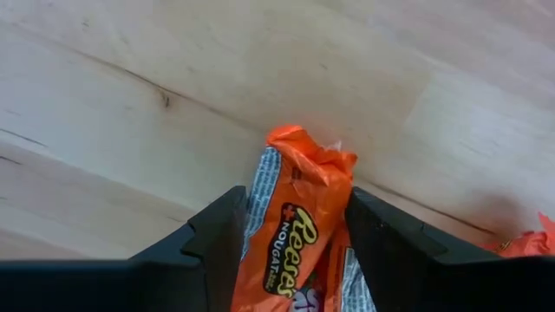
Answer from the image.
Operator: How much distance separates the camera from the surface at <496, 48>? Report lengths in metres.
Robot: The depth is 0.091 metres.
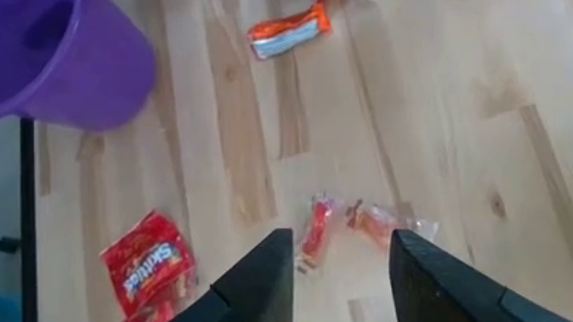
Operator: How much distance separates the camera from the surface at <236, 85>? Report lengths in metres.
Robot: The depth is 0.445 metres.
